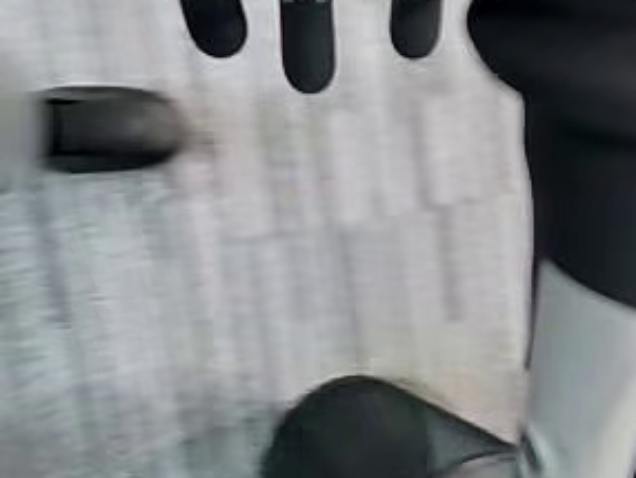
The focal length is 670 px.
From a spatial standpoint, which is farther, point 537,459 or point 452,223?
point 452,223

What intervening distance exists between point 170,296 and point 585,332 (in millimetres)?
548

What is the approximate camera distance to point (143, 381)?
594 mm

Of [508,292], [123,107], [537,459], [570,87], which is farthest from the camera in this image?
[508,292]

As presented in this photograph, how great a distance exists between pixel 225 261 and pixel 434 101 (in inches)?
9.95

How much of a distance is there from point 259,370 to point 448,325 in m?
0.197

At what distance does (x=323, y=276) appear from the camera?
0.629 m

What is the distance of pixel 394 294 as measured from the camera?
65.6 cm

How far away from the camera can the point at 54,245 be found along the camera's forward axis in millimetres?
559

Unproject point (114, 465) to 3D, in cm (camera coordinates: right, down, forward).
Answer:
(-16.8, 18.8, 59.6)

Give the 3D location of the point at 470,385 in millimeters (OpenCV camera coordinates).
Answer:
(160, 151, 701)

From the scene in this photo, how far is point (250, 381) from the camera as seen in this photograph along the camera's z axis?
2.034 ft

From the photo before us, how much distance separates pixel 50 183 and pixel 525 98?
1.774 feet

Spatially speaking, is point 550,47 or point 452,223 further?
point 452,223

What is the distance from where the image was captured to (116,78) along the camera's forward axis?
1.803ft

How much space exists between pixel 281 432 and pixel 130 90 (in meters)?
0.328

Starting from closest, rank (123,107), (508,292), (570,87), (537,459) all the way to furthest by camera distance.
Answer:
(570,87)
(537,459)
(123,107)
(508,292)

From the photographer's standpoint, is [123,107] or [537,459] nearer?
[537,459]

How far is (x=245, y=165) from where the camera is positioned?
593mm

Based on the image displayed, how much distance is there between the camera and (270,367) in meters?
0.624

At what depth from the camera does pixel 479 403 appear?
27.82 inches

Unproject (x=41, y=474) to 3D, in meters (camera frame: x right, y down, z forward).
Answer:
(-0.222, 0.189, 0.582)

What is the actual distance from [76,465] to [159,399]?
0.081m
